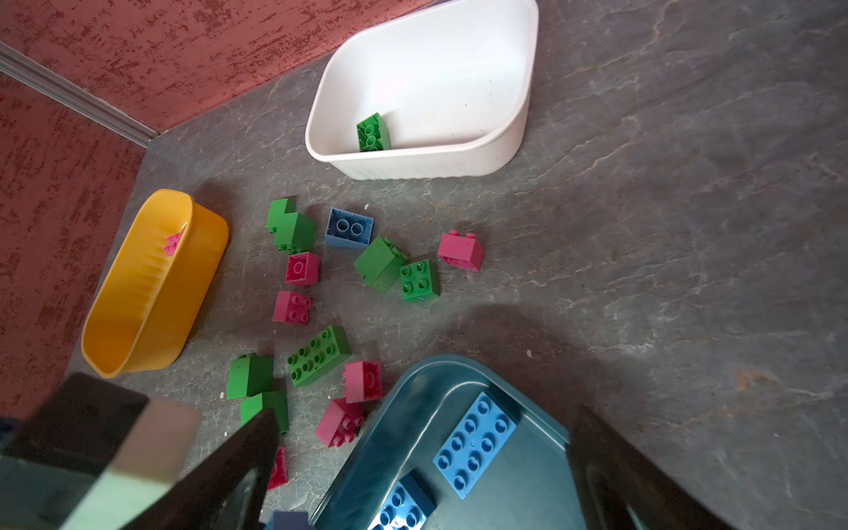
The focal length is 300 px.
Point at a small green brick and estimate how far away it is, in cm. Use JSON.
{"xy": [316, 357], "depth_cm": 30.3}
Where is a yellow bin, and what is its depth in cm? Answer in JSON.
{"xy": [151, 328], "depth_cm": 38.1}
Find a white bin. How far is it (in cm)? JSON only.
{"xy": [437, 69], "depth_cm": 36.0}
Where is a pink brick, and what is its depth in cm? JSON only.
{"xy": [342, 418], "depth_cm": 26.0}
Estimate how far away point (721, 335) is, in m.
0.196
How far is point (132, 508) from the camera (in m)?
0.090
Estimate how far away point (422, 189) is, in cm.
33.2
